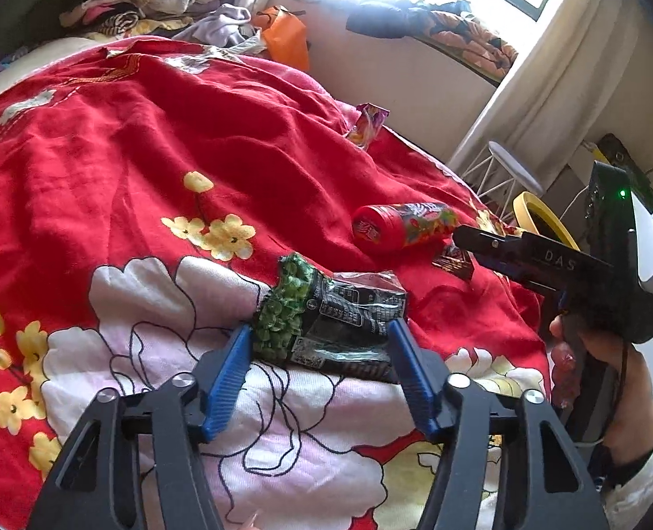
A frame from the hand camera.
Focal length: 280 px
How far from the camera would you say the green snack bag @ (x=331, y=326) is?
11.0 cm
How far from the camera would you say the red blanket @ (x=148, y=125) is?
15.1 cm
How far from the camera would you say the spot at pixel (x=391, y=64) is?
112.7 cm
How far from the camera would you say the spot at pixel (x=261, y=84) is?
24.0 cm
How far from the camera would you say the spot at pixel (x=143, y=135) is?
14.8 cm
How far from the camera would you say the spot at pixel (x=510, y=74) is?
73.8 cm
